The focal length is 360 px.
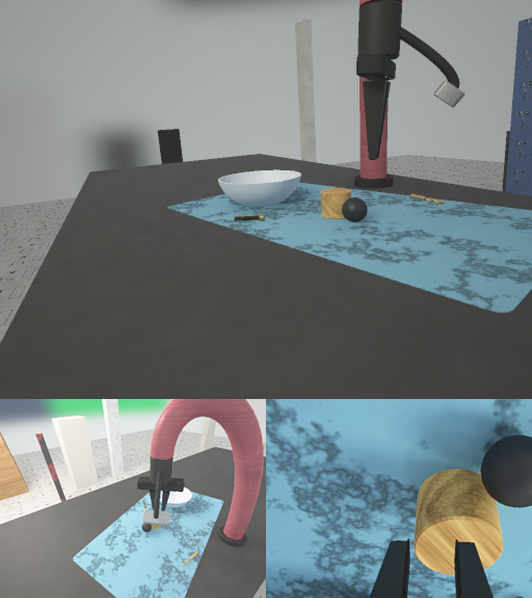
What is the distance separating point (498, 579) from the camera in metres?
0.289

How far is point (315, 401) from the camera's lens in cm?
19.7

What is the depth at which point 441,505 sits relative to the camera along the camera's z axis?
0.643 feet

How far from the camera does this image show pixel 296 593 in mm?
327

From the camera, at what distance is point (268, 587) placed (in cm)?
32.3

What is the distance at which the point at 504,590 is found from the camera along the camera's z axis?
0.978 feet

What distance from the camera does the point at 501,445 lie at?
0.181m

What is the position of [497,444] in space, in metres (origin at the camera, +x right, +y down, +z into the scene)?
(0.052, -0.029, 0.185)

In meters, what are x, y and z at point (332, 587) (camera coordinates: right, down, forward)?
(-0.056, 0.077, 0.316)

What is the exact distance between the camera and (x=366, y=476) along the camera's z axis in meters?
0.229

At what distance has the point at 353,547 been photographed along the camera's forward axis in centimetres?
27.8

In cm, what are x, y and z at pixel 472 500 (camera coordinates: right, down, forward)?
(4.1, 0.1, 19.6)
